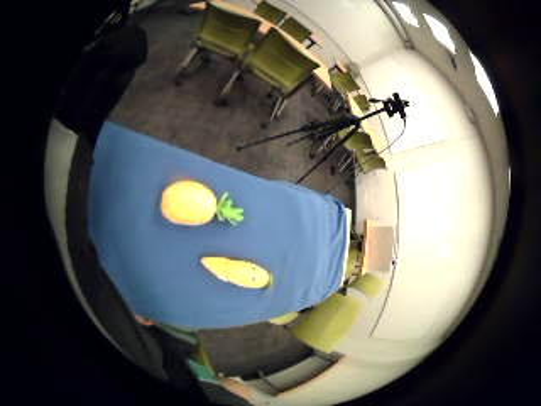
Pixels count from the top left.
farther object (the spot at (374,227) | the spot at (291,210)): the spot at (374,227)
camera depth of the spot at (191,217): 0.20 m
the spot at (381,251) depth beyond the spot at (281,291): 0.45 m
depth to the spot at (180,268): 0.22 m
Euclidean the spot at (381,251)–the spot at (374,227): 0.21 m
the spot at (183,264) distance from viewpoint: 0.22 m
